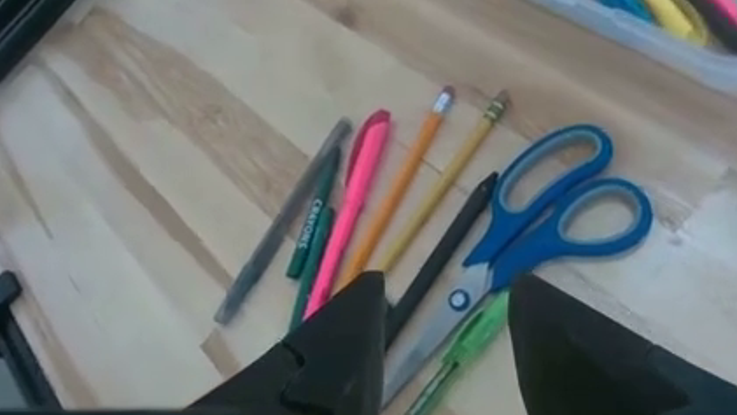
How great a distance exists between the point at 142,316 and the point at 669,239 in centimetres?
32.5

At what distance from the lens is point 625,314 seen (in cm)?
27.0

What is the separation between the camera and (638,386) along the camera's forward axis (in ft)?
0.205

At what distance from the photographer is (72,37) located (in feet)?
1.759

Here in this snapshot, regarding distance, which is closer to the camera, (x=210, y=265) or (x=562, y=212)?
(x=562, y=212)

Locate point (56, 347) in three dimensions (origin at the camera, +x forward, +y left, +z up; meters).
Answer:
(0.407, 0.218, -0.098)

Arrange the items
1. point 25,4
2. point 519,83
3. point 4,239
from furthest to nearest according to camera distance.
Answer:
1. point 25,4
2. point 4,239
3. point 519,83

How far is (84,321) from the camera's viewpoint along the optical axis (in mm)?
405

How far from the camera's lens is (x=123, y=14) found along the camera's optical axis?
51.8 cm

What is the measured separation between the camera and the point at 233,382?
65 millimetres

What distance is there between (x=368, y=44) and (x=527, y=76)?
0.117m

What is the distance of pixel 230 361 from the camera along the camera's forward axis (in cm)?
34.8

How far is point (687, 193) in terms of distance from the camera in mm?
278

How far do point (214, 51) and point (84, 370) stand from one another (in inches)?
9.86

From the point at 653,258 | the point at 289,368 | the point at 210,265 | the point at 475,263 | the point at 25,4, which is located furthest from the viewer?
the point at 25,4

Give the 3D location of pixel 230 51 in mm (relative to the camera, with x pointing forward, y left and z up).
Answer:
(444, 107, 122)

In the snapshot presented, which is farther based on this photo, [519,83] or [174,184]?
[174,184]

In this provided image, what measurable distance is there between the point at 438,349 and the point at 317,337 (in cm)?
23.4

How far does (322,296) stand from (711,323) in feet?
0.657

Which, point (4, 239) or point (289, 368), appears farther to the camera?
point (4, 239)

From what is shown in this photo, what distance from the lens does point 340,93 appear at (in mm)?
386

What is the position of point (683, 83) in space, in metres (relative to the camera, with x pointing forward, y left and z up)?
(0.297, -0.171, 0.067)

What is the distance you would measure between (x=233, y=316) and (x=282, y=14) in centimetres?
23.0
